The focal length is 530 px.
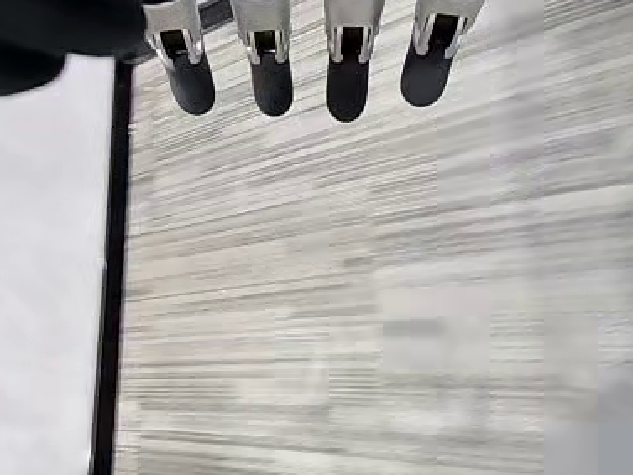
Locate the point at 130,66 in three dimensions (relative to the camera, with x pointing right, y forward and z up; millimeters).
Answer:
(-372, 1064, 341)

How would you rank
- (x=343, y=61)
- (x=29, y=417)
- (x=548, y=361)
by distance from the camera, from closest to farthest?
(x=343, y=61) < (x=548, y=361) < (x=29, y=417)

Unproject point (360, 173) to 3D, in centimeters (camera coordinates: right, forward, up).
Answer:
(6.2, 75.5, 9.0)

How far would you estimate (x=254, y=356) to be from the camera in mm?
789

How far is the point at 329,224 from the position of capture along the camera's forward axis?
2.511ft

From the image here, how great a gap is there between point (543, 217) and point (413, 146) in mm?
192

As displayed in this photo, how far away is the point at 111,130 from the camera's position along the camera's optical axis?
3.307 ft

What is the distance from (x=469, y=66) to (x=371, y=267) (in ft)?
0.948

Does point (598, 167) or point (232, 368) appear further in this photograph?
point (232, 368)

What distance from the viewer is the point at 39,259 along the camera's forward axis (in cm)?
83.6

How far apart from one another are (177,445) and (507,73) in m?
0.725

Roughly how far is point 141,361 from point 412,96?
0.865m

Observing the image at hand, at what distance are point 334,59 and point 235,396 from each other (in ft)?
2.359

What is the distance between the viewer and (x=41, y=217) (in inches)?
33.58

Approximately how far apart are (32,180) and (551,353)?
0.798m

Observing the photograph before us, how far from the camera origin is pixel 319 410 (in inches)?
28.23

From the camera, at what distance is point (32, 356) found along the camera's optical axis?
79.7 centimetres

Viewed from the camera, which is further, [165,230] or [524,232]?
[165,230]

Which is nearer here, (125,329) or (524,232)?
(524,232)

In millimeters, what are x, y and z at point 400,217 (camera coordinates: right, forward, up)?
(112, 709, 27)

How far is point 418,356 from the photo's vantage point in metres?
0.660

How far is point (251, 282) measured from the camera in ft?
2.687

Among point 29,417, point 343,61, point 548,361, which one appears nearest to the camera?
point 343,61
